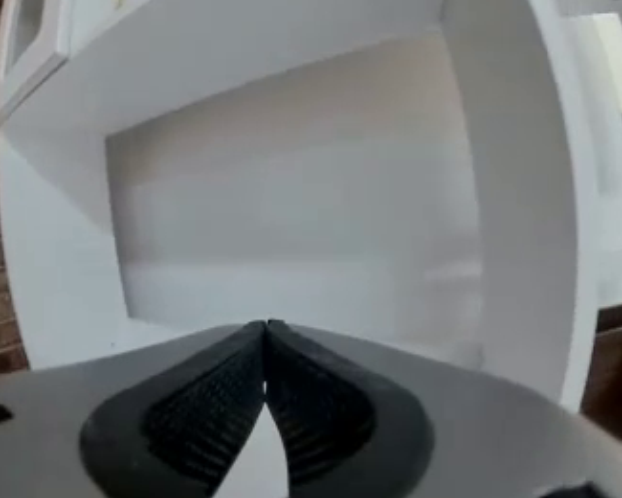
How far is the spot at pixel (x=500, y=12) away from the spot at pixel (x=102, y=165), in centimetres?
70.5 centimeters
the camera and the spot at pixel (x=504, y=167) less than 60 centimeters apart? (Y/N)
Y
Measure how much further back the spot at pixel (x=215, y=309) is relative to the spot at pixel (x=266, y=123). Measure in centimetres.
12.5 centimeters
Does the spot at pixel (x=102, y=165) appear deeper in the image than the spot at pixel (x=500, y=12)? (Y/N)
Y
